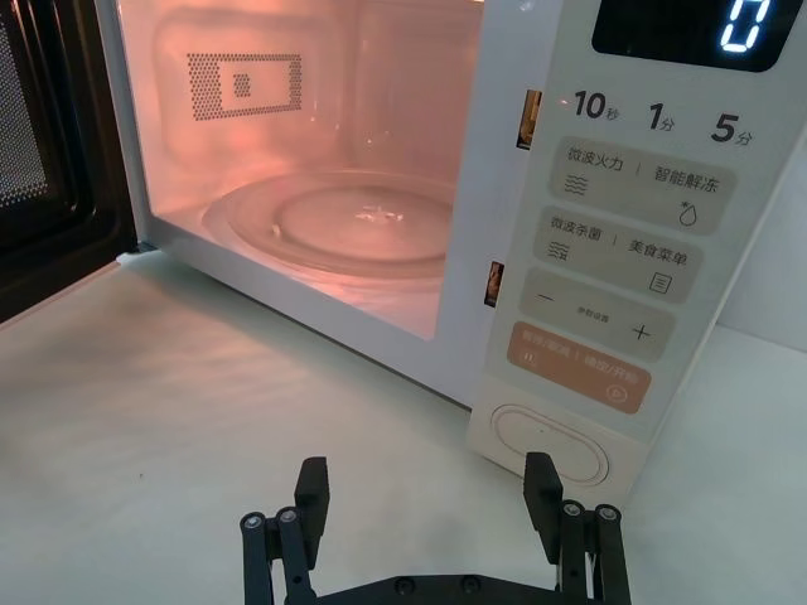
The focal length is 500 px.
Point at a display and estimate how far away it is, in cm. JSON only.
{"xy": [729, 34], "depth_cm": 13.6}
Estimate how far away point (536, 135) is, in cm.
17.7
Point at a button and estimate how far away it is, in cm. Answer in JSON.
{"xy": [522, 429], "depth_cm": 23.0}
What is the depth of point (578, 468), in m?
0.221
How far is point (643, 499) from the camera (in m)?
0.259
